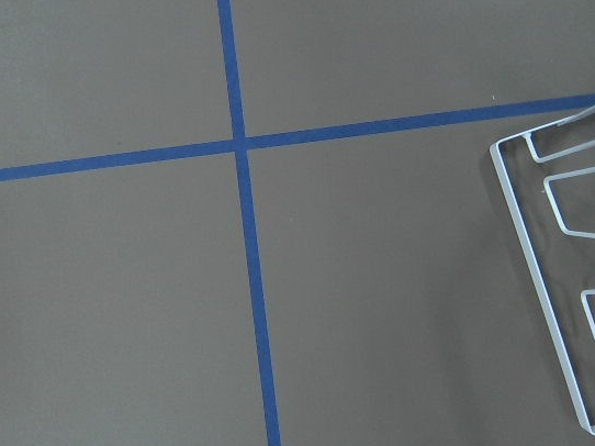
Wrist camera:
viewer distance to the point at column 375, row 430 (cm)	39
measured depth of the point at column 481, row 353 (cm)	39
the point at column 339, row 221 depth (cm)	40
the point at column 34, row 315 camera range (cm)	40
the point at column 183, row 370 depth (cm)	40
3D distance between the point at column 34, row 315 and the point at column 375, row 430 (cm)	28
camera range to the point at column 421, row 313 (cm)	40
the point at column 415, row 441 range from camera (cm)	39
